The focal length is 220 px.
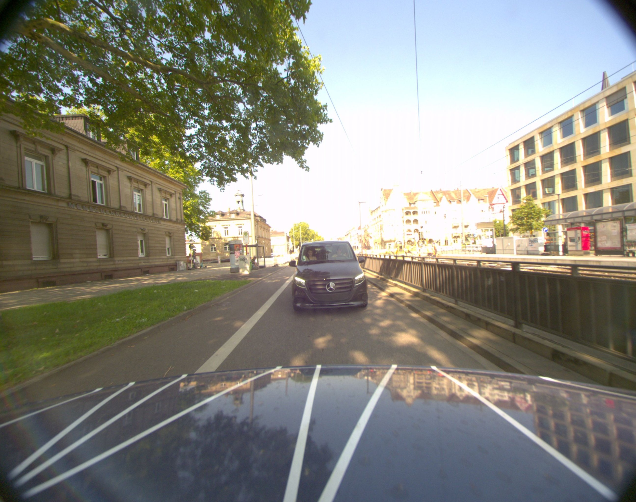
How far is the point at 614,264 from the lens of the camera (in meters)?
10.2

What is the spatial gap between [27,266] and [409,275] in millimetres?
18775

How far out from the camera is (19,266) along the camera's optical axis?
11.4m

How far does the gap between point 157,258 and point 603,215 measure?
3247cm

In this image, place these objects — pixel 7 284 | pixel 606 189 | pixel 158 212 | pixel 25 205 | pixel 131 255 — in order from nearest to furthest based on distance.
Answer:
pixel 7 284 → pixel 25 205 → pixel 131 255 → pixel 158 212 → pixel 606 189

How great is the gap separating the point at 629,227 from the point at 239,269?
80.6ft

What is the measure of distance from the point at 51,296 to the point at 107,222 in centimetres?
810

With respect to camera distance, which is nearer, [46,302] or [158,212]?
[46,302]

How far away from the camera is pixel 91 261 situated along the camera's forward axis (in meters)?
15.0

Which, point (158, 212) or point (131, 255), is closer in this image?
point (131, 255)

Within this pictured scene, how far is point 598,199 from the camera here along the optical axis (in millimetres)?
28508

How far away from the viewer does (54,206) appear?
1306 centimetres

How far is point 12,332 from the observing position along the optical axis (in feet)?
15.7

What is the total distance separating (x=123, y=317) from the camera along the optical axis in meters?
6.08

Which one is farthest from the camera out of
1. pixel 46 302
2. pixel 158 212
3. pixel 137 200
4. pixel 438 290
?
pixel 158 212

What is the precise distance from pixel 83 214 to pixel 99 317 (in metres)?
13.4

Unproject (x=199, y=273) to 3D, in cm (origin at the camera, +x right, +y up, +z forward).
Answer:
(-1110, -184, 2075)

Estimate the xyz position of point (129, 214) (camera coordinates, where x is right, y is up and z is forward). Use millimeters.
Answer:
(-15277, 3159, 18001)

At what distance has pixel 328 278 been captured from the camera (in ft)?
18.3

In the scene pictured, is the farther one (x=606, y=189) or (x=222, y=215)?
(x=222, y=215)

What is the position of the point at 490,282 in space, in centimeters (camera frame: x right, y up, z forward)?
(275, -47, 358)

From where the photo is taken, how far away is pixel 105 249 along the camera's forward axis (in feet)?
53.7

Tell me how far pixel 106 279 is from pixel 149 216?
6885mm
